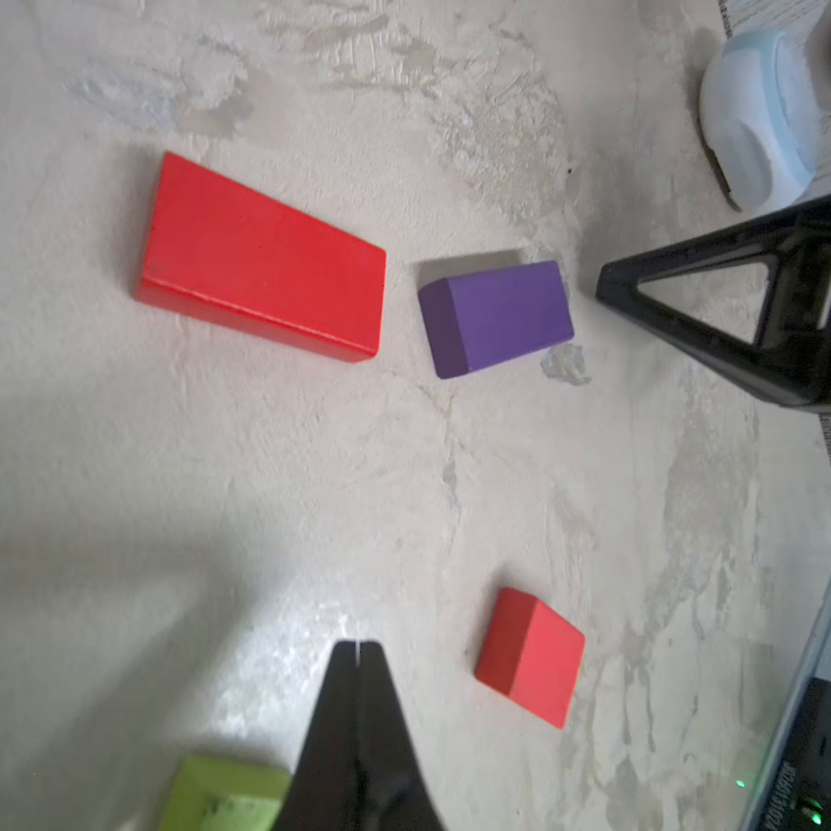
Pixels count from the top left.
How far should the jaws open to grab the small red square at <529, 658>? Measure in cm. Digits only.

4

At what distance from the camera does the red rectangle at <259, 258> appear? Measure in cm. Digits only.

11

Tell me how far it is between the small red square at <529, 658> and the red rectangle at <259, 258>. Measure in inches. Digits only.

5

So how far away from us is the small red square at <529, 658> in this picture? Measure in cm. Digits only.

15

